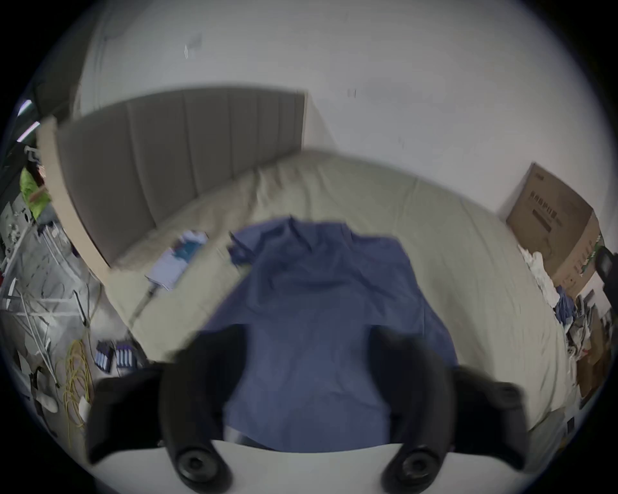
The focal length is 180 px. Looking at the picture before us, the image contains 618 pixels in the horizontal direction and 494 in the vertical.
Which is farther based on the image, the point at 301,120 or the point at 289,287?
the point at 301,120

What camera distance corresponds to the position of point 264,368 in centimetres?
19.3

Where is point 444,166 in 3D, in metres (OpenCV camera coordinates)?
(0.800, -0.479, 0.817)

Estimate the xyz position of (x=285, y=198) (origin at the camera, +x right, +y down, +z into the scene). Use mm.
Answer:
(-67, -138, 501)

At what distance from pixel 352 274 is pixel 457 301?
9.60 inches

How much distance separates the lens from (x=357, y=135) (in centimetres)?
92.7

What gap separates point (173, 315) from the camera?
0.222 m

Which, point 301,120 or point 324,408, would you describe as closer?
point 324,408

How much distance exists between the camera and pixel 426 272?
342mm

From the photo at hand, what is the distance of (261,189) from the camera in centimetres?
53.7

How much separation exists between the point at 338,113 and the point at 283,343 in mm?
1146

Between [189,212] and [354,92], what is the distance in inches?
40.37

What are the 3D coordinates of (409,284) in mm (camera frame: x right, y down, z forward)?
(194, 71, 314)

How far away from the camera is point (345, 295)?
0.289 metres

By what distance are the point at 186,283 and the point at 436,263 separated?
527 mm

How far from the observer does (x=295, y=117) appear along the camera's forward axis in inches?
31.87

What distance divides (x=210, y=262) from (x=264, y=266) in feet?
0.370

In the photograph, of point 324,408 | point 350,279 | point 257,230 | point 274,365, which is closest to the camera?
point 324,408

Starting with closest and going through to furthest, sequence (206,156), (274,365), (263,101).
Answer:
(274,365) → (206,156) → (263,101)

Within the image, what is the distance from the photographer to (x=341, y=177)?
671 millimetres

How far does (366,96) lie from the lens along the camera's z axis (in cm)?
75.4

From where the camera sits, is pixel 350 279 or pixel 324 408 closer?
pixel 324 408

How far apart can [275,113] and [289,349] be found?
846 millimetres
